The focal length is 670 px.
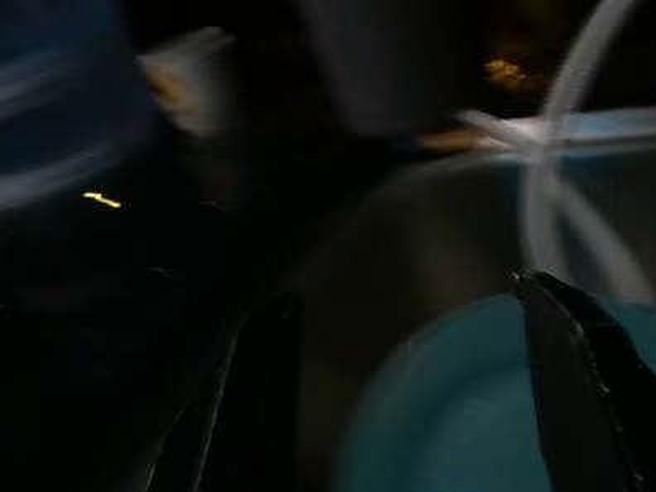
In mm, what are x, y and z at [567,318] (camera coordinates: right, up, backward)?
(32, -10, -90)

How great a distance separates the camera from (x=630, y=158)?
0.39m

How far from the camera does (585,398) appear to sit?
0.265 ft

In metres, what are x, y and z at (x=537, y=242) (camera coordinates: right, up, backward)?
(0.116, 0.002, -0.369)

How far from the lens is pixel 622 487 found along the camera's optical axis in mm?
69

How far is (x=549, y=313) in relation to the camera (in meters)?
0.10

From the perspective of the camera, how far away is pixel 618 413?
74 millimetres

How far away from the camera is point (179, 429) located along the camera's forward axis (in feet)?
0.25

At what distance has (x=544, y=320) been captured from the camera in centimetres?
10.0

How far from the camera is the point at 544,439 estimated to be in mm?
91

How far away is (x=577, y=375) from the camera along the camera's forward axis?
84mm
